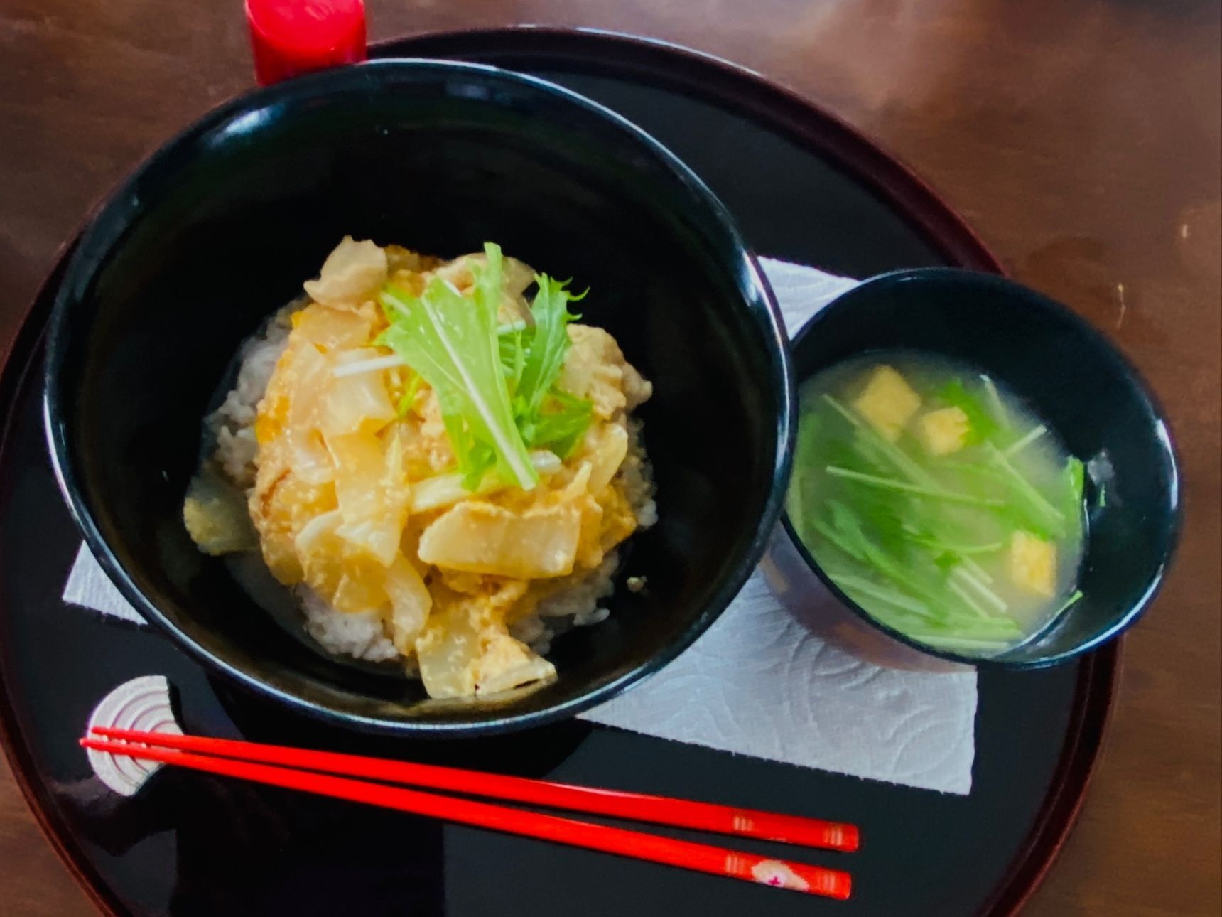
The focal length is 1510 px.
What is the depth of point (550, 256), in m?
0.439
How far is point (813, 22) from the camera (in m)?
0.533
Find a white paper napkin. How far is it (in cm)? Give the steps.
Position in the image: (766, 667)
Endpoints: (82, 545), (974, 711)
Apparent size = √((974 - 82)² + (711 - 545)²) = 907 px
Actual size ≈ 25.5 cm
Distance = focal length · actual size / apparent size = 1510 · 25.5 / 907 = 42.5 cm
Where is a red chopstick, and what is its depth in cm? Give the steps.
Position in the image: (527, 794)
Endpoints: (99, 726), (857, 837)
Apparent size = √((857 - 99)² + (837 - 726)²) = 766 px
Actual size ≈ 20.9 cm
Distance = focal length · actual size / apparent size = 1510 · 20.9 / 766 = 41.2 cm
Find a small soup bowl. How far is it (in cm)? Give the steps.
Position in the image: (1061, 400)
Endpoints: (911, 271), (1105, 638)
Apparent size = √((1105 - 911)² + (638 - 271)²) = 415 px
Actual size ≈ 11.7 cm
Distance = focal length · actual size / apparent size = 1510 · 11.7 / 415 = 42.6 cm
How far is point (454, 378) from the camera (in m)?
0.397
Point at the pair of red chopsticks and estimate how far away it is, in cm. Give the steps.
Position in the image: (509, 818)
Endpoints: (87, 738), (850, 849)
Apparent size = √((850 - 87)² + (849 - 738)²) = 771 px
Actual size ≈ 20.9 cm
Distance = focal length · actual size / apparent size = 1510 · 20.9 / 771 = 40.9 cm
